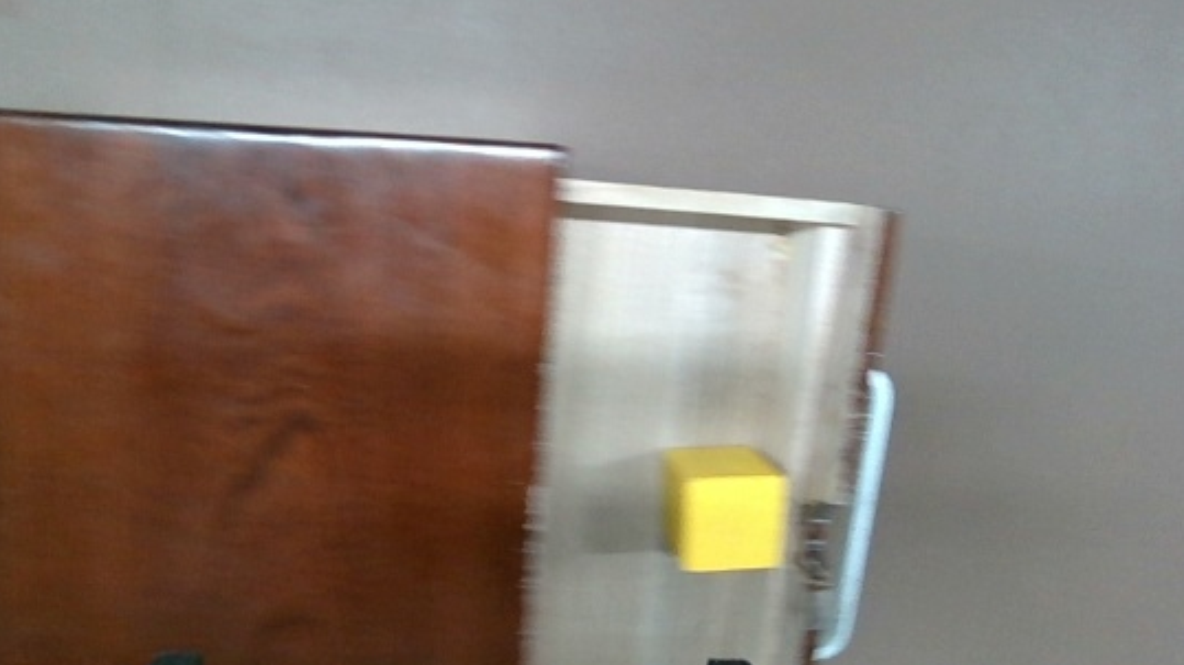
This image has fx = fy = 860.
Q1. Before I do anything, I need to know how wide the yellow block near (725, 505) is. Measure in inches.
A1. About 2.4 in

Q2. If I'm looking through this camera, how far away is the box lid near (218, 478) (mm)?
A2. About 351 mm

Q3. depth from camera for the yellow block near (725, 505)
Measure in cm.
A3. About 42.1 cm

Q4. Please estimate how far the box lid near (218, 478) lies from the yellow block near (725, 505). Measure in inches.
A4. About 9.4 in

